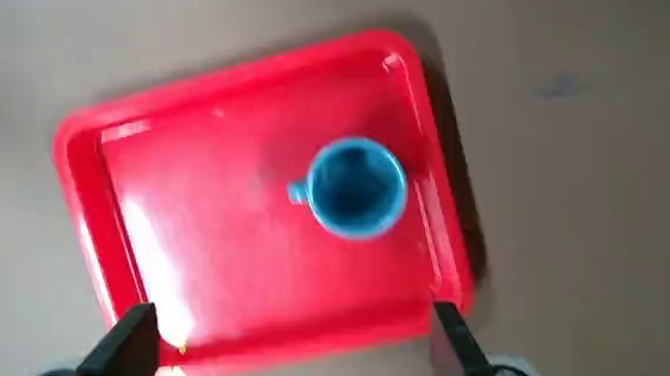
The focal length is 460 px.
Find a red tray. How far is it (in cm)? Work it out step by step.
Position in the image: (177, 171)
Opposite edges: (89, 263), (444, 170)
Apparent size = √((444 - 89)² + (263 - 170)²) = 367 px
Real size ≈ 32.9 cm
Distance from the camera = focal length × real size / apparent size = 460 × 32.9 / 367 = 41.2 cm
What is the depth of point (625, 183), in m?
0.40
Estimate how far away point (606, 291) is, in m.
0.41
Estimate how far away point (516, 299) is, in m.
0.42
